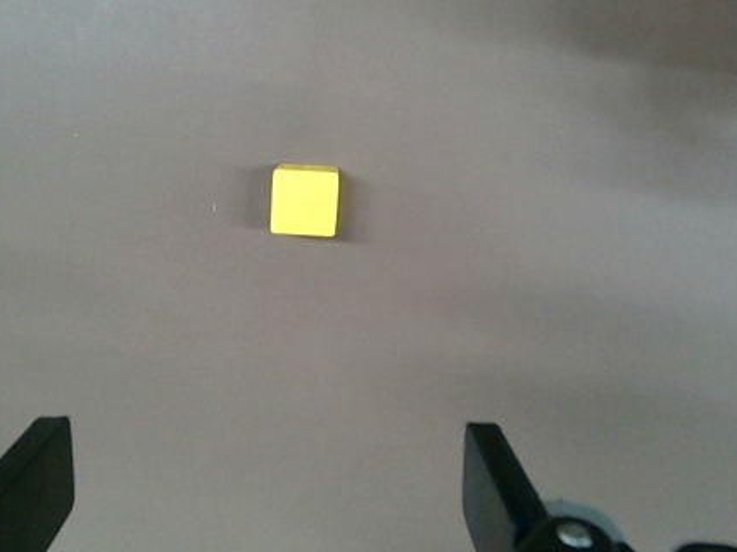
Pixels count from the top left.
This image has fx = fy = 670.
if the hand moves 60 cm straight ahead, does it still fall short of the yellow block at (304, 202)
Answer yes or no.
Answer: no
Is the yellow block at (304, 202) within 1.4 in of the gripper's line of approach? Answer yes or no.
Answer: yes
